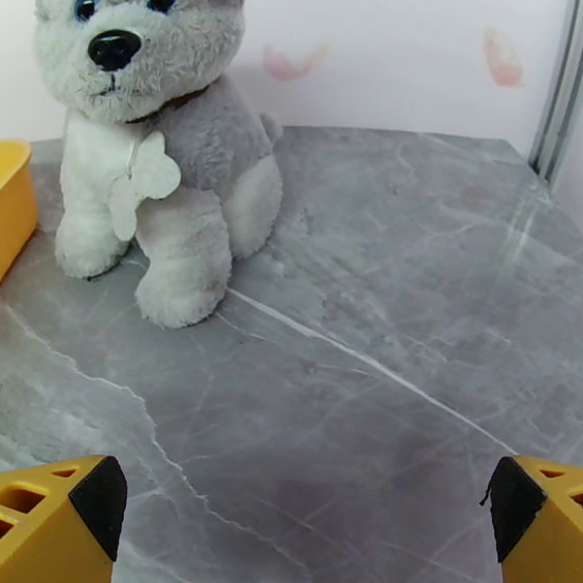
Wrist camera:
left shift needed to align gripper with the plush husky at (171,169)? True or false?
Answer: true
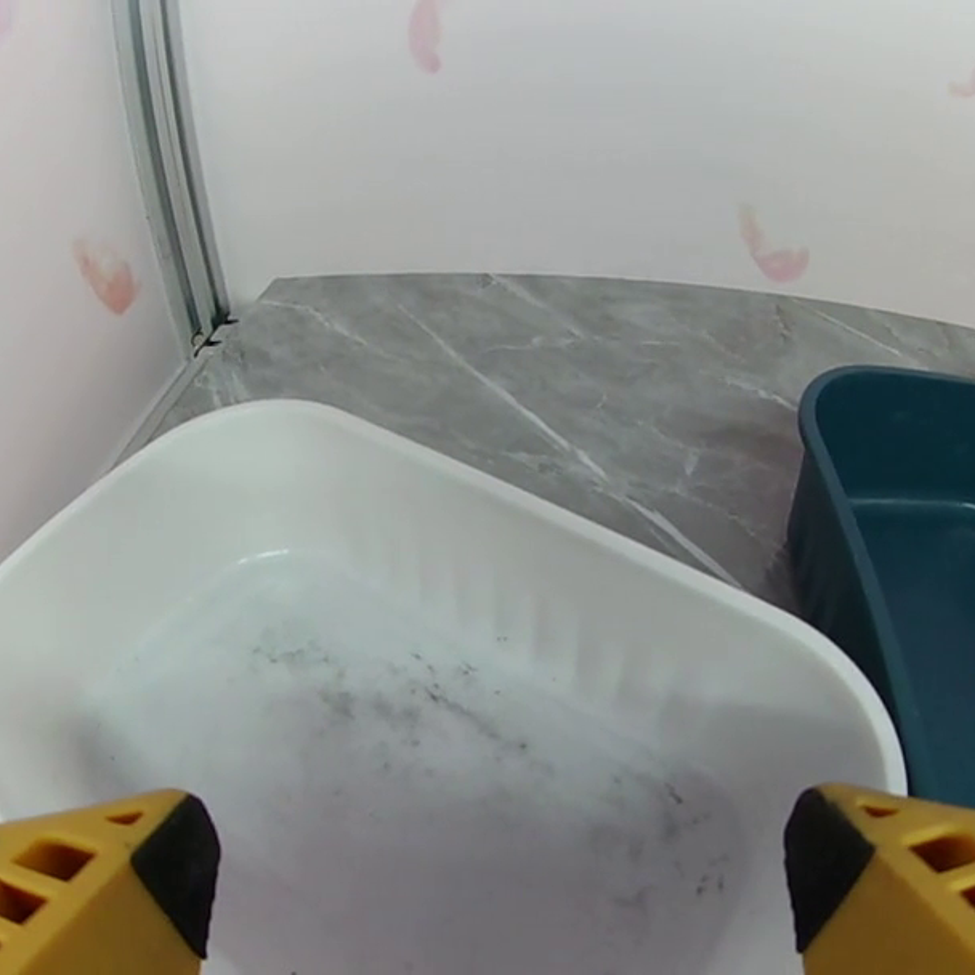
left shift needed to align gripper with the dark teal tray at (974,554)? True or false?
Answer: false
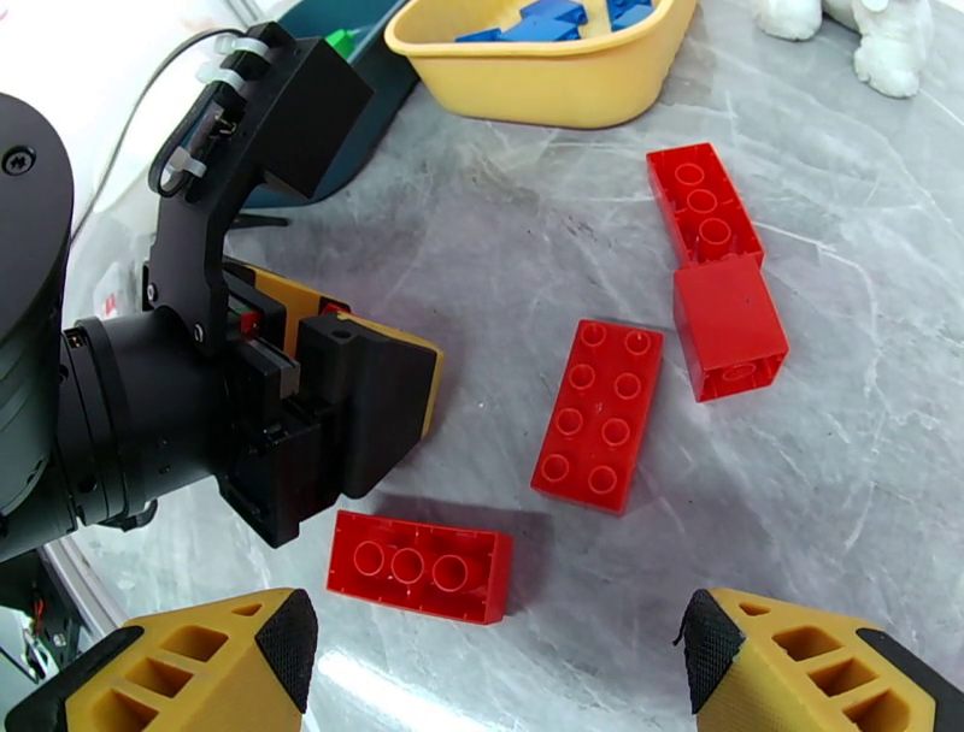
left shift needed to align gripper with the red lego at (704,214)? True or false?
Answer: false
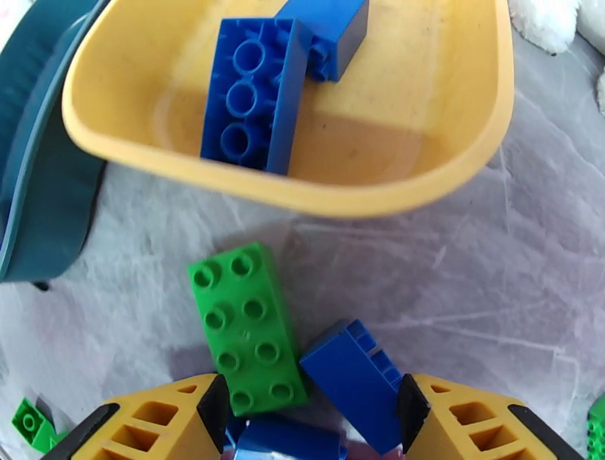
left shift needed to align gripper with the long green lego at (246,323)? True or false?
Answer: true
